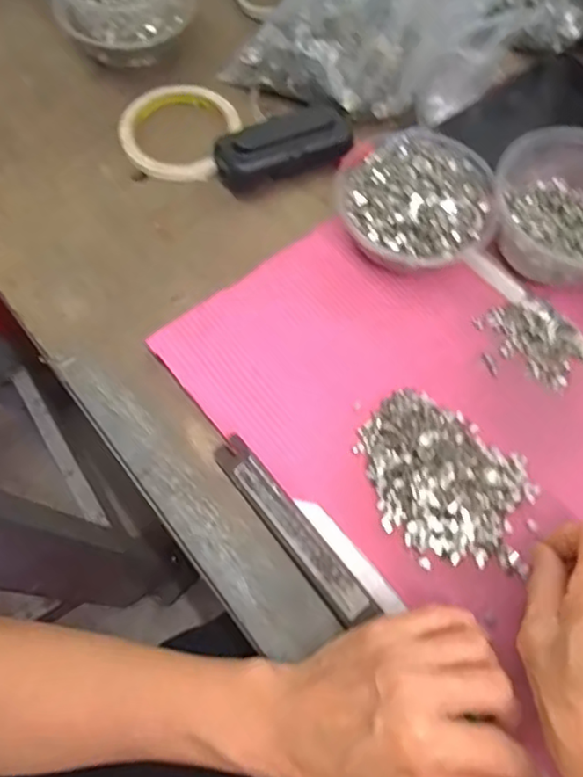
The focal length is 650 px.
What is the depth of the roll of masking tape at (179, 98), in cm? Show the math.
Edge pixels: (116, 129), (241, 128)
Physical size ≈ 10.3 cm
Size in pixels = √((241 − 116)² + (129 − 128)²) = 125 px
Distance from the camera = focal length × physical size / size in pixels = 650 × 10.3 / 125 = 53.6 cm
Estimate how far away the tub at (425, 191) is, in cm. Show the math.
Edge pixels: (336, 199), (494, 199)
Physical size ≈ 11.6 cm
Size in pixels = 494 − 336 = 158 px
Distance from the camera = focal length × physical size / size in pixels = 650 × 11.6 / 158 = 47.7 cm
